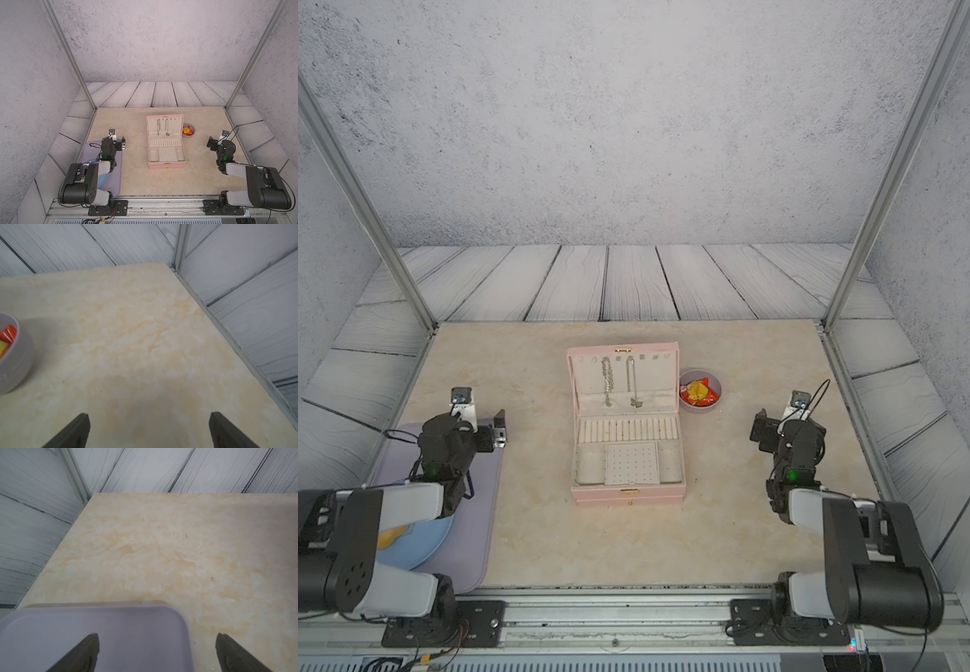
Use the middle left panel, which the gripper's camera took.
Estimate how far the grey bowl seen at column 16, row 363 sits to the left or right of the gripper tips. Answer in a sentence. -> It comes to 15.3 centimeters left.
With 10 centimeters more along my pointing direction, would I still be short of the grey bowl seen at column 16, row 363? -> no
